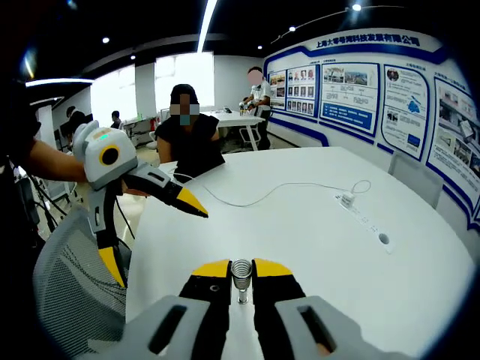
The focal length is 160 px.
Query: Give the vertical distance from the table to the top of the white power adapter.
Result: Its top is 40 mm up.
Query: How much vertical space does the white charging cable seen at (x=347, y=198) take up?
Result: It's 41 mm tall.
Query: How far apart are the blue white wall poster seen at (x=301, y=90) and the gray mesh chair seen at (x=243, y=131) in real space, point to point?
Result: ~1728 mm
